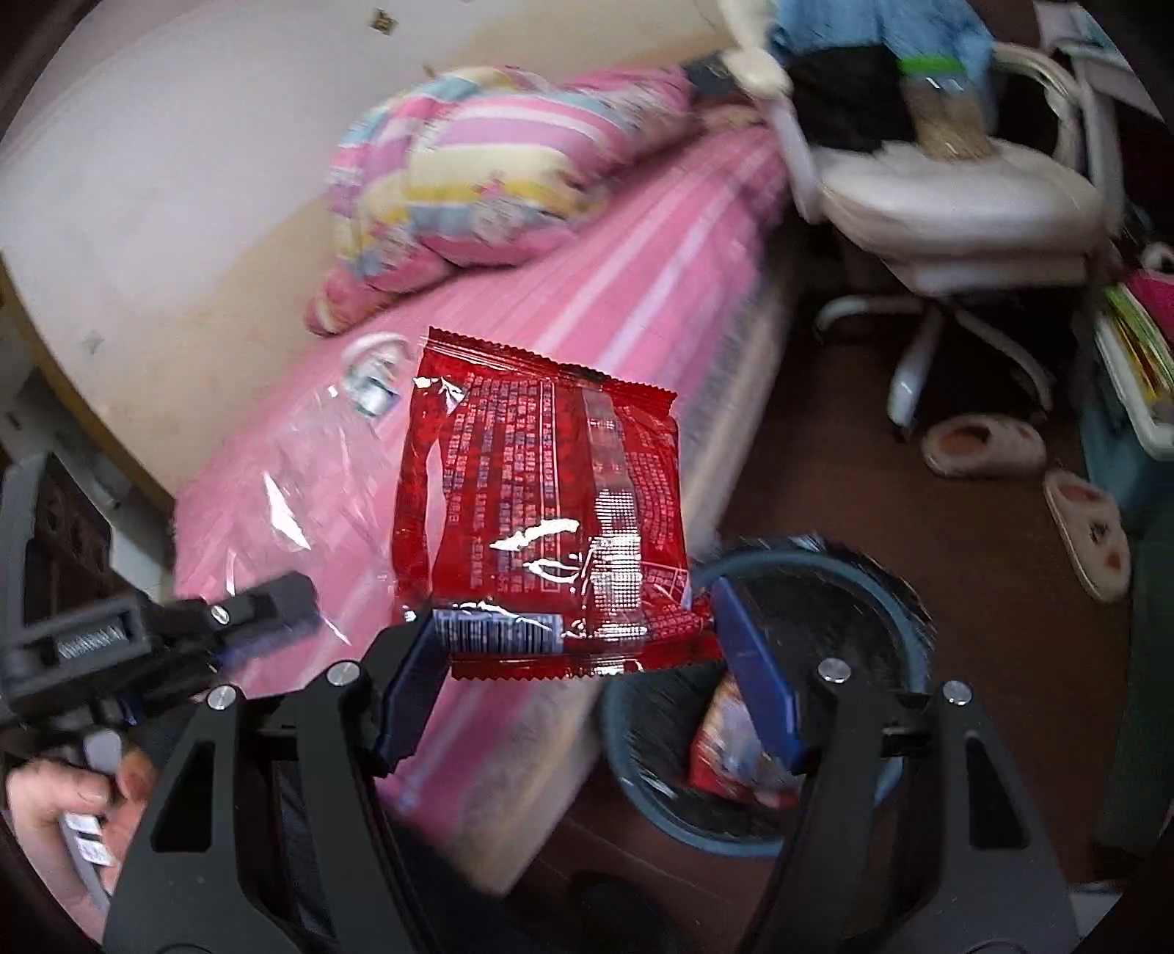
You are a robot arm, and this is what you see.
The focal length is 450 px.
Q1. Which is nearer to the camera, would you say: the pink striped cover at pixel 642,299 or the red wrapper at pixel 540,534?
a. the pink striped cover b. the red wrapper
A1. b. the red wrapper

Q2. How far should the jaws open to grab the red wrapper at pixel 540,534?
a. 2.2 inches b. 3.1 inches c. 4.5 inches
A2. b. 3.1 inches

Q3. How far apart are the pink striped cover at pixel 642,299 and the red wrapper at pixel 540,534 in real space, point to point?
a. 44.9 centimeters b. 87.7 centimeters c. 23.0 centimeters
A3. a. 44.9 centimeters

